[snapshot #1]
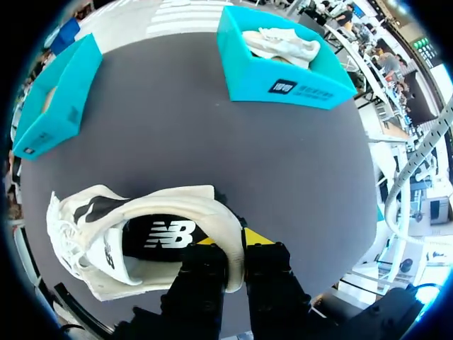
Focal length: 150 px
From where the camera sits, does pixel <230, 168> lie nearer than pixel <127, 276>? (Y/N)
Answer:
N.
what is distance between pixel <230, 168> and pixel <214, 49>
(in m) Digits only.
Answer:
0.369
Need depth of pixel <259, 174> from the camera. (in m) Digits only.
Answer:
0.316
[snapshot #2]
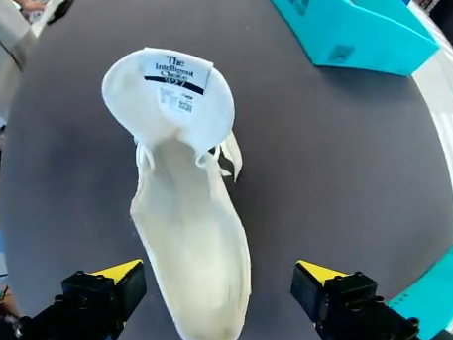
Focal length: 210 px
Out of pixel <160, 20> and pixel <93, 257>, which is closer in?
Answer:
pixel <93, 257>
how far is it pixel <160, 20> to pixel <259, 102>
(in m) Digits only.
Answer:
0.273
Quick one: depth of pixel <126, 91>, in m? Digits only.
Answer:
0.104
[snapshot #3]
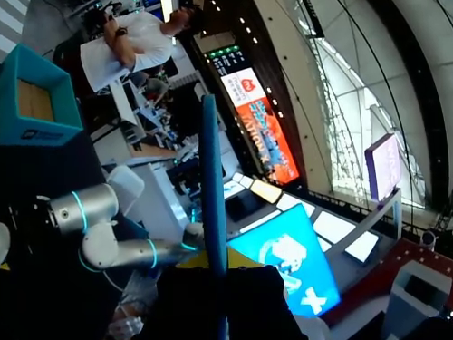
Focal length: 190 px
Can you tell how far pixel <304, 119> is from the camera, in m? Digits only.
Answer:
5.523
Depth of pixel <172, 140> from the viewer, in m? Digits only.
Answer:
5.228
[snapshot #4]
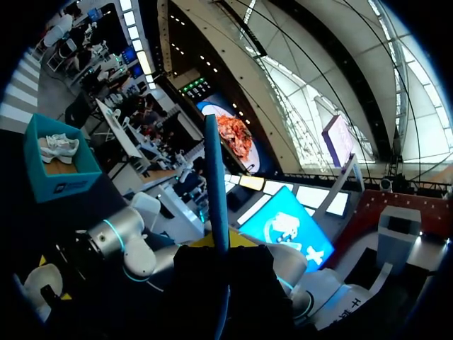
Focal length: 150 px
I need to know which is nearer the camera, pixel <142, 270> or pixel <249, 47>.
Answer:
pixel <142, 270>
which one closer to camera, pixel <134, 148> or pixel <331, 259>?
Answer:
pixel <331, 259>
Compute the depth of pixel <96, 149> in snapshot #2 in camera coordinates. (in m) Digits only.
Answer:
0.255
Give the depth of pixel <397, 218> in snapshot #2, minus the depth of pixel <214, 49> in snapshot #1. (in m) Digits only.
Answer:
-0.082
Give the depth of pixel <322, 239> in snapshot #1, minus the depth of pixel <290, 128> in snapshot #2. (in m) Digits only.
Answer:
0.078
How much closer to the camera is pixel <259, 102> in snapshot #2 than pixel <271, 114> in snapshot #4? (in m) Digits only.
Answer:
5.208
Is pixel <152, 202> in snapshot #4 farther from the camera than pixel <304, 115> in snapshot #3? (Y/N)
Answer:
N.
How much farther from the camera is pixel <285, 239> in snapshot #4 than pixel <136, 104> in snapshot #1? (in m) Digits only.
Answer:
1.015
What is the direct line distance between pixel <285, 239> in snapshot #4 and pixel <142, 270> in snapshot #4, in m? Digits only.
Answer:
1.329
